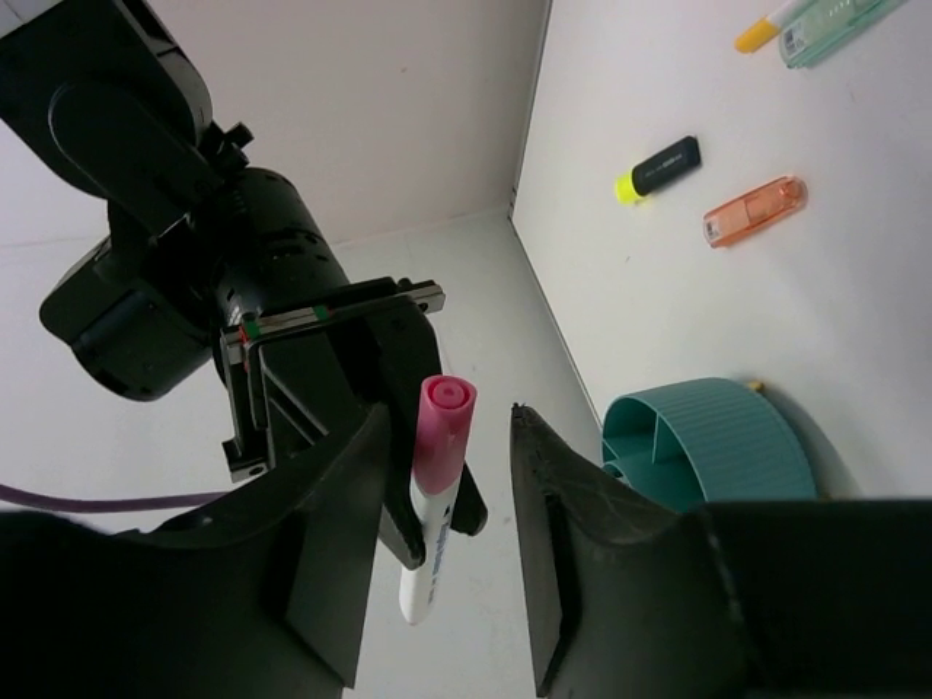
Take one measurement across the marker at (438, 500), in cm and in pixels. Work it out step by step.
Real size ~ 1.1 cm
Opposite edges: (411, 497), (454, 503)
Size in pixels = sqrt((454 - 411)**2 + (503 - 497)**2) = 43 px
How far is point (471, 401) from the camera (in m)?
0.124
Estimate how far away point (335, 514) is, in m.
0.094
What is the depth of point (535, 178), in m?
0.756
